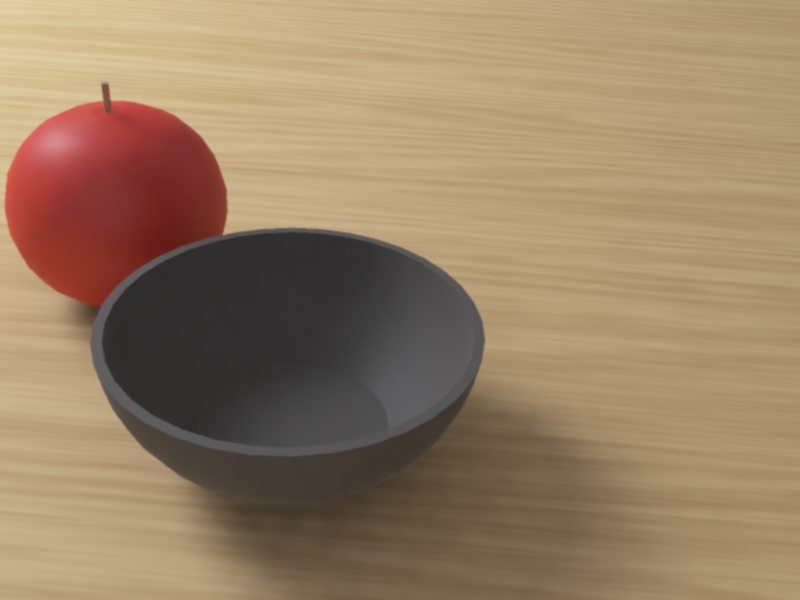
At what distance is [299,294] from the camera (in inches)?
12.09

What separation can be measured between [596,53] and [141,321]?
42.8cm

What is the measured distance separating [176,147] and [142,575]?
14.0 cm

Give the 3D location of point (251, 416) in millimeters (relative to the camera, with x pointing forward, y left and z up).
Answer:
(281, 46, -36)

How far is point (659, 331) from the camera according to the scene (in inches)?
13.39

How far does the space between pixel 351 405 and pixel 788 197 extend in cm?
26.7

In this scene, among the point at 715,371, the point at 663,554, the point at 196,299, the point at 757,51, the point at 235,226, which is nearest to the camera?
the point at 663,554

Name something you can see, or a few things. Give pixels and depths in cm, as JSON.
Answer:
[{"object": "bowl", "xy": [287, 361], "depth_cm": 30.3}]

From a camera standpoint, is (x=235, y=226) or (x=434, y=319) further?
(x=235, y=226)

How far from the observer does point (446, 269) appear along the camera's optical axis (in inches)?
14.49

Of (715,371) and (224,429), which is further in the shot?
(715,371)

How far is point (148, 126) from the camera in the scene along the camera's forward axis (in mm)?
303

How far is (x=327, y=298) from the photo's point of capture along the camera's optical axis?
0.31m

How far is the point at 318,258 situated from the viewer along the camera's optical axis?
0.30m

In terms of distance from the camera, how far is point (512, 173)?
0.45m

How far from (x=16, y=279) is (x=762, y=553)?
272 mm

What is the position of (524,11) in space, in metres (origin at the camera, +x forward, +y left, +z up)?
(0.681, -0.093, 0.215)

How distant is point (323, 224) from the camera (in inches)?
15.47
